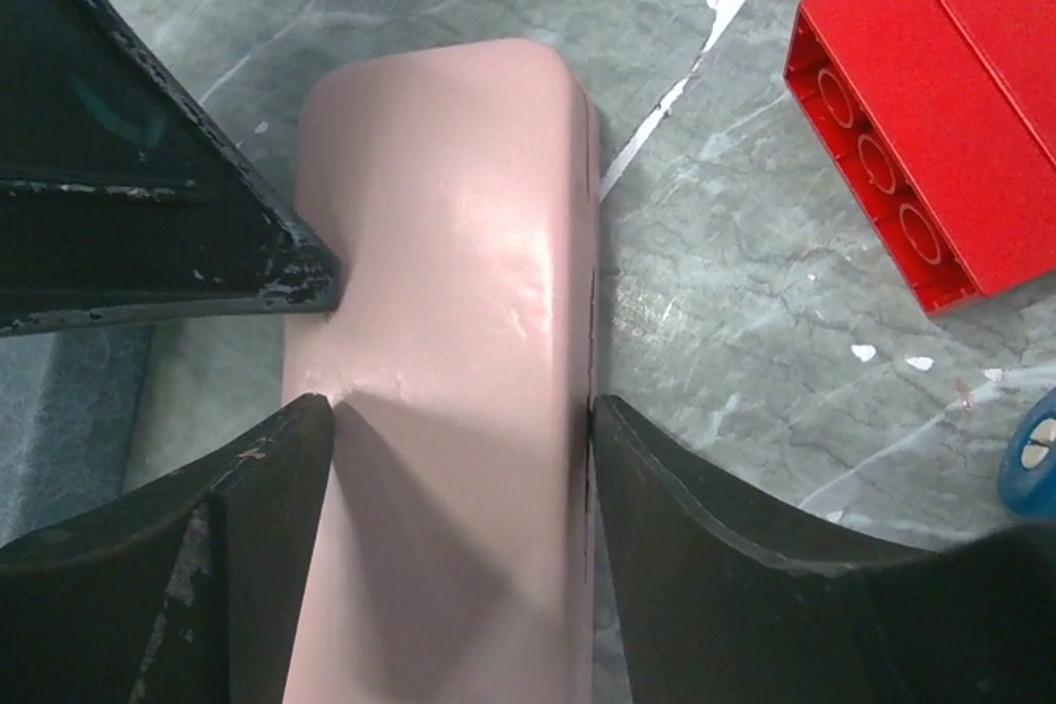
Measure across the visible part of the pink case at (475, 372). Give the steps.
Physical span ≈ 7.0 cm
Endpoints: (285, 370), (590, 374)
Span in the image = √((590 − 285)² + (374 − 370)²) = 305 px
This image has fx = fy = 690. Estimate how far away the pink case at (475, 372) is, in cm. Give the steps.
Depth = focal length × physical span ÷ span in the image = 690 × 7.0 ÷ 305 = 15.8 cm
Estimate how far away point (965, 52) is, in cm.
11.8
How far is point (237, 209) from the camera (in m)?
0.14
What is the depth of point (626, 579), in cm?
10.9
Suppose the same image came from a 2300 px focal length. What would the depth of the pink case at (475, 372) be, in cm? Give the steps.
Depth = focal length × physical span ÷ span in the image = 2300 × 7.0 ÷ 305 = 52.8 cm
